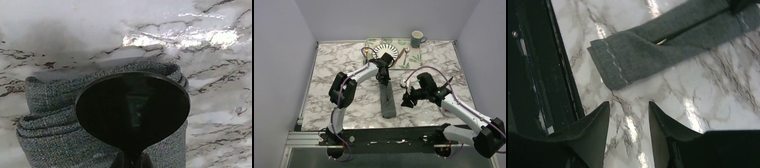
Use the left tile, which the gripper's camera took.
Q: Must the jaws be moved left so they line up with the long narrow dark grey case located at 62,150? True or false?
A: True
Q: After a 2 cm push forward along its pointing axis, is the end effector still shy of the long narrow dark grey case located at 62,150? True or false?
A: False
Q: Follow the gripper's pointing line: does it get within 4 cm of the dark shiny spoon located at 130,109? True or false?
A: True
